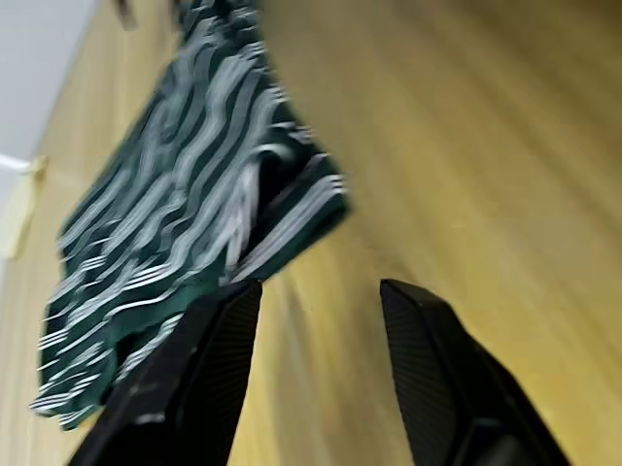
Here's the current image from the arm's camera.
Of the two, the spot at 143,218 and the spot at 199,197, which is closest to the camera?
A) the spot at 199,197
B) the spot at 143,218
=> A) the spot at 199,197
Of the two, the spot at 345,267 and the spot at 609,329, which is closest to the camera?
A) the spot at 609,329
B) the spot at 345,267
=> A) the spot at 609,329
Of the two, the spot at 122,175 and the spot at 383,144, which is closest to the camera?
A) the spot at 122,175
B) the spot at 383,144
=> B) the spot at 383,144
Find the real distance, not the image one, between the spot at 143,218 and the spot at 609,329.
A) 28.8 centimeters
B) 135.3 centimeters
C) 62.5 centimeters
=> A) 28.8 centimeters
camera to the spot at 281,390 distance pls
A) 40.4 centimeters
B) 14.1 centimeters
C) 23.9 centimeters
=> B) 14.1 centimeters
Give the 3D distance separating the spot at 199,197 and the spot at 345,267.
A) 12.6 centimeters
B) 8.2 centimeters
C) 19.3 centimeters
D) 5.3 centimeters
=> A) 12.6 centimeters
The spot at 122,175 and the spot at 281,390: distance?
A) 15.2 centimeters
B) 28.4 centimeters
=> B) 28.4 centimeters
